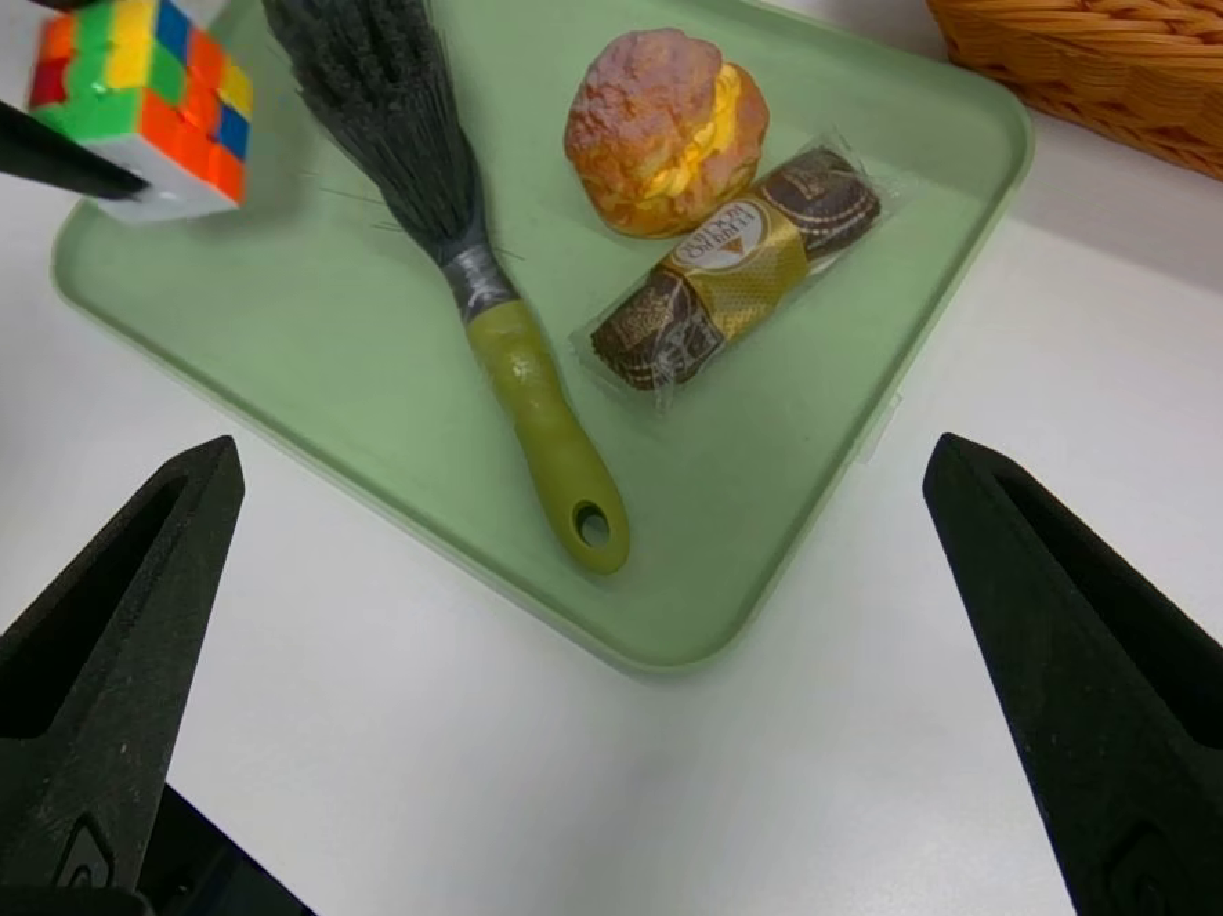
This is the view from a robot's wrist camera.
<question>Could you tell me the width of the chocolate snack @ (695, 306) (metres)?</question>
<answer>0.040 metres</answer>
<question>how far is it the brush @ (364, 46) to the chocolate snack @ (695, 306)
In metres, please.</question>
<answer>0.160 metres</answer>
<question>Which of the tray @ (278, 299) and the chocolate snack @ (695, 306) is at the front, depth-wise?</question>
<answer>The chocolate snack</answer>
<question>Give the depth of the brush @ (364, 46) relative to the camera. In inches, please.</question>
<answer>13.3 inches</answer>
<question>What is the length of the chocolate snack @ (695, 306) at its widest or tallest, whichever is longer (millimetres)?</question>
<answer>114 millimetres</answer>
